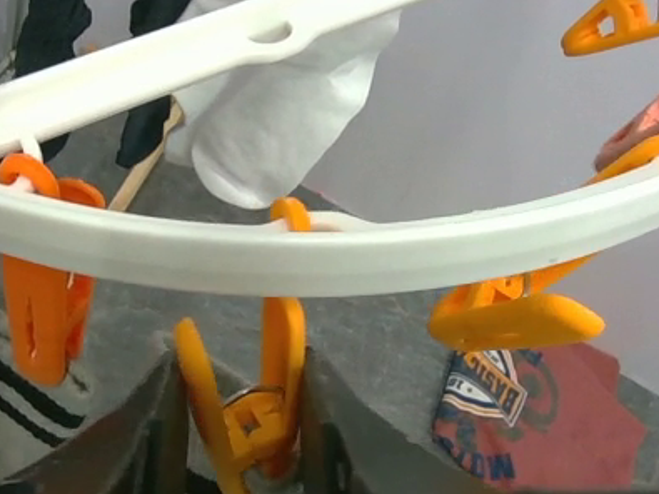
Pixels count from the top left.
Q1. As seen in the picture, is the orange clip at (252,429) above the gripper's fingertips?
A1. No.

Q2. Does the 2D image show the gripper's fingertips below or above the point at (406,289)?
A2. In the 2D image, the gripper's fingertips are below the point at (406,289).

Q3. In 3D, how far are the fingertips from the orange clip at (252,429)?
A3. Distance from the claw tips to the orange clip at (252,429) is estimated at 0.8 in.

